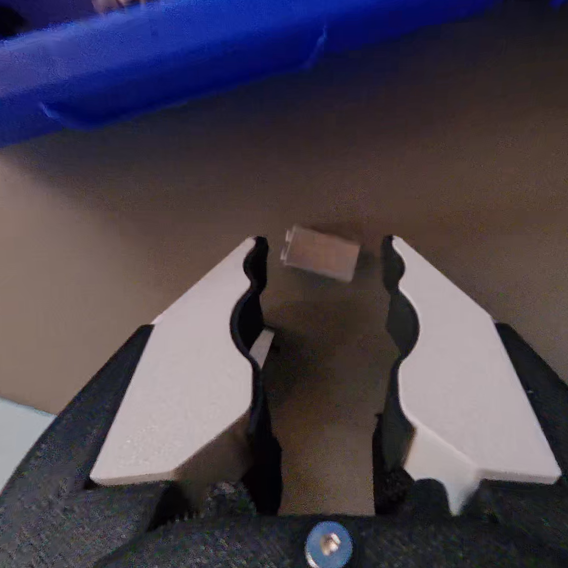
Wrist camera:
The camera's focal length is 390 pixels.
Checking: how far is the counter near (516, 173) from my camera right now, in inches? 6.5 inches
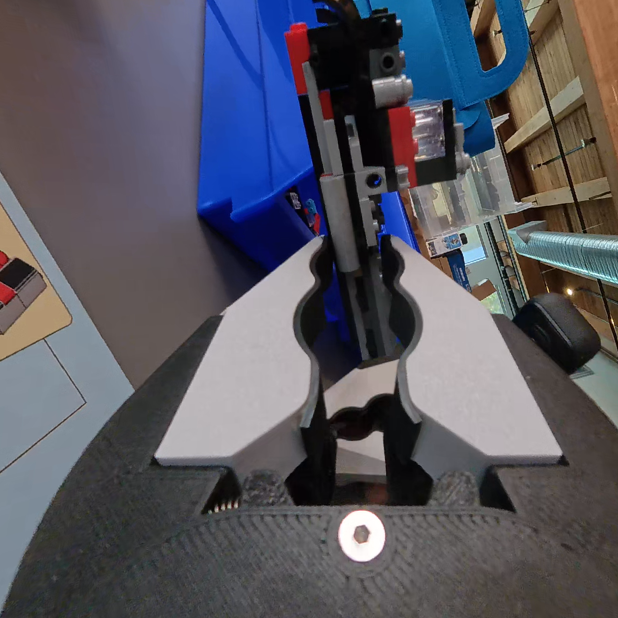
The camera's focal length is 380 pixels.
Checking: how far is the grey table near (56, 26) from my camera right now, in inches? 6.4 inches
